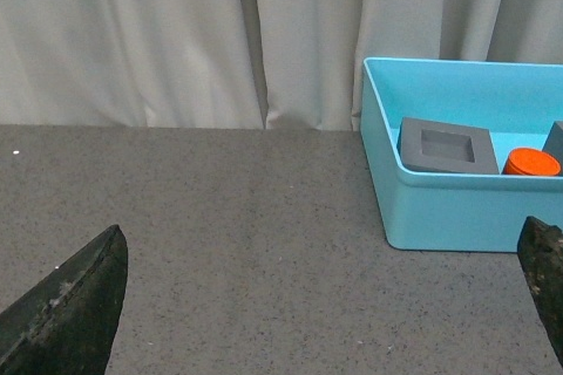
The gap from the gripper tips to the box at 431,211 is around 13.8 in.
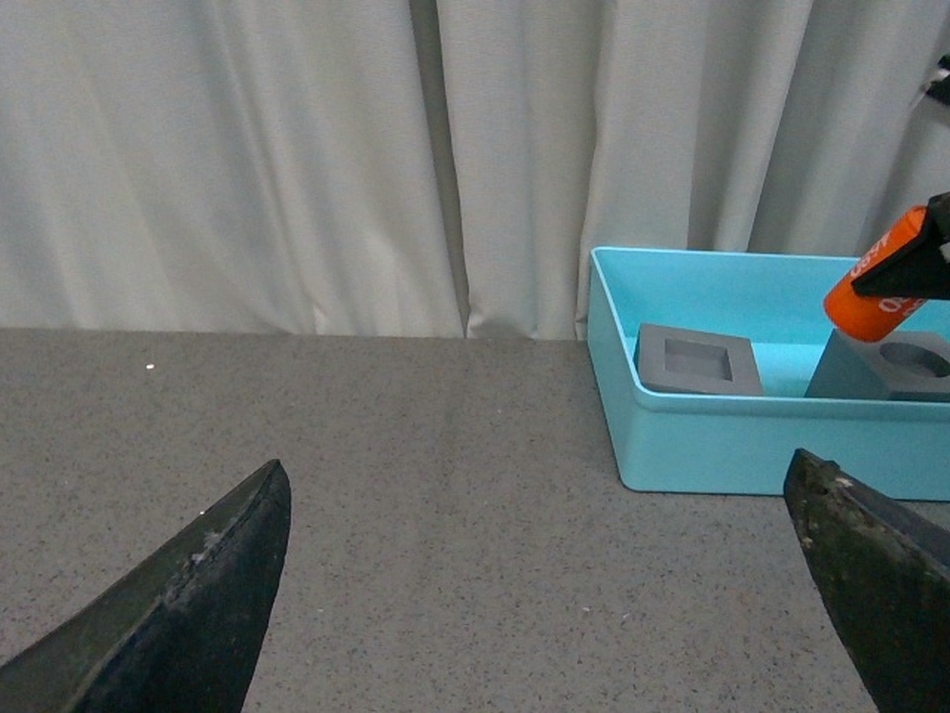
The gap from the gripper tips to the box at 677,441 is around 13.7 in.
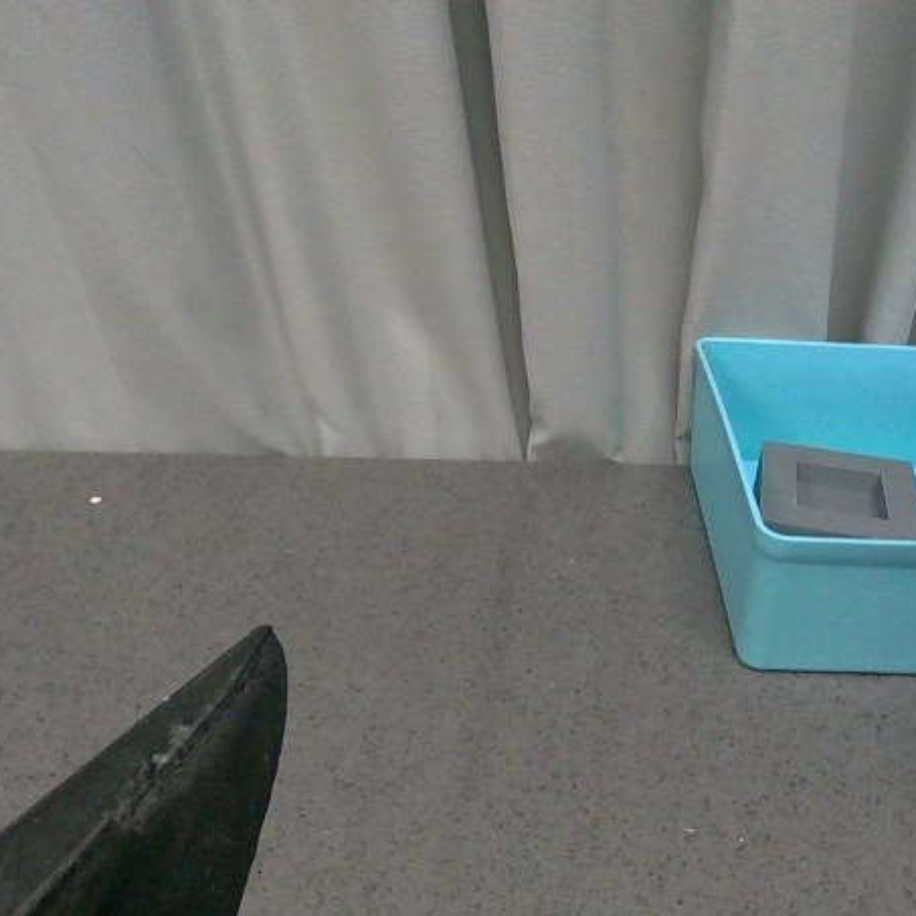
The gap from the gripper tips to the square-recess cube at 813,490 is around 16.4 in.
